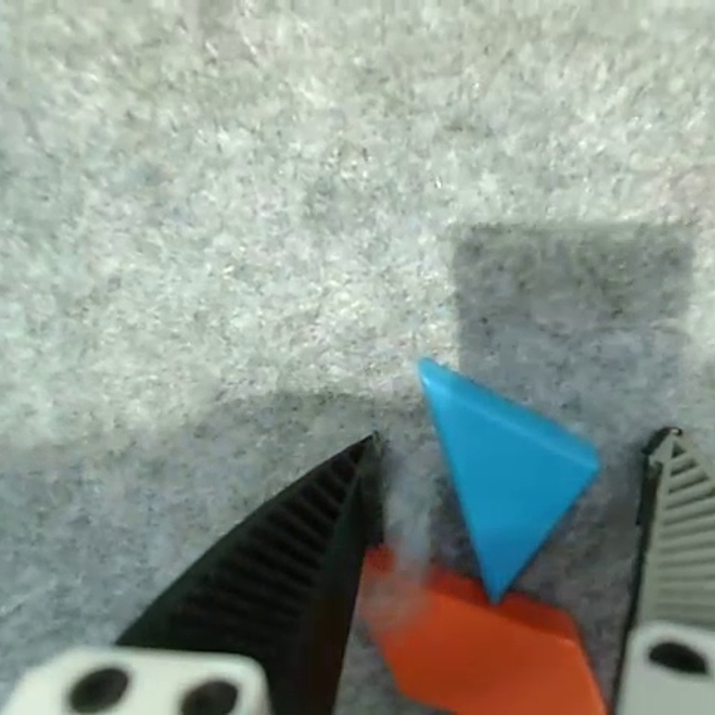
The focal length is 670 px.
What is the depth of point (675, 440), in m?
0.108
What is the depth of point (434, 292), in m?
0.106
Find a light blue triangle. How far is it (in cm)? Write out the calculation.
Pixel: (519, 468)
Edge pixels: (454, 482), (586, 440)
Size in pixels = sqrt((586 - 454)^2 + (482 - 440)^2) = 139 px
True size ≈ 2.3 cm
Depth = focal length * true size / size in pixels = 670 * 2.3 / 139 = 11.1 cm
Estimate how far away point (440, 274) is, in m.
0.105
